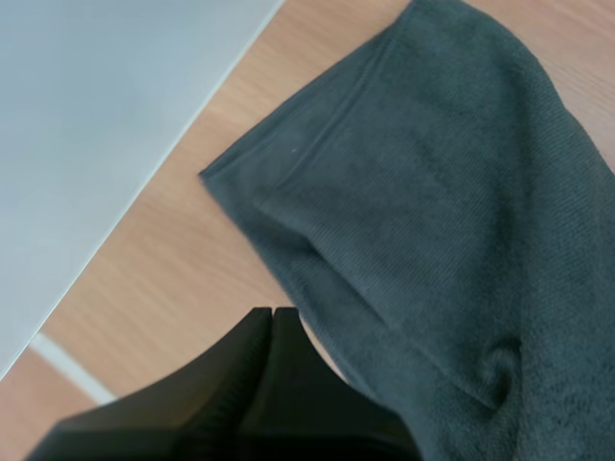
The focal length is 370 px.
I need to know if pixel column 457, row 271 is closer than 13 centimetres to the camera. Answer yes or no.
No

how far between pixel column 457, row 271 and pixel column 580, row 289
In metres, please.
Roughly 0.074 metres

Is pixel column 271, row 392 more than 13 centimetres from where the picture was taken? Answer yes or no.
No

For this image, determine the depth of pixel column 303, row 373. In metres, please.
Roughly 0.076 metres

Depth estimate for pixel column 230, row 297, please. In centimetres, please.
Roughly 26.3 centimetres

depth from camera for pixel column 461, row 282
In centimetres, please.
Roughly 23.8 centimetres

